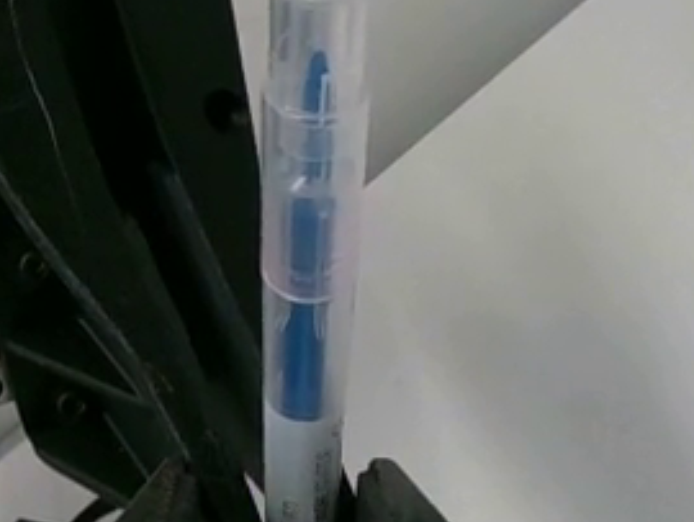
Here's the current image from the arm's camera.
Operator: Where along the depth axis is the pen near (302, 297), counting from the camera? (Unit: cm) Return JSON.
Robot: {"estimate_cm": 10.6}
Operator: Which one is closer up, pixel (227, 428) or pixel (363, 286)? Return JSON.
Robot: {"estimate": "pixel (227, 428)"}
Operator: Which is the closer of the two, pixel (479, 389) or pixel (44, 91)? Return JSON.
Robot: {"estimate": "pixel (44, 91)"}
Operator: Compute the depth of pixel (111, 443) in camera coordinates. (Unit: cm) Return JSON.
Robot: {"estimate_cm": 19.4}
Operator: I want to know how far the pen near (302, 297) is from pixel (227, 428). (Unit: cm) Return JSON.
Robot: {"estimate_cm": 5.6}
